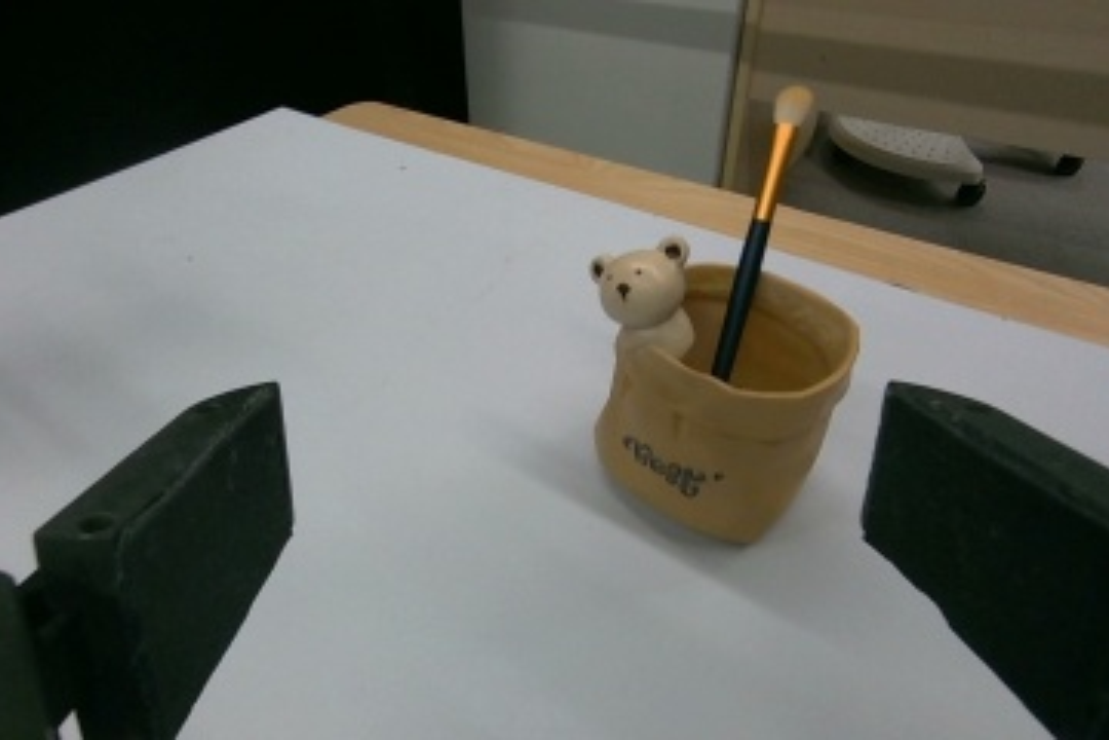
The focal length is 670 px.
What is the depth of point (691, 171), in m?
1.532
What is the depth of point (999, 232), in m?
1.538
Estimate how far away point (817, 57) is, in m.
1.274
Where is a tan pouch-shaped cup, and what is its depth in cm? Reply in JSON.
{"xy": [706, 442], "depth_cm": 21.7}
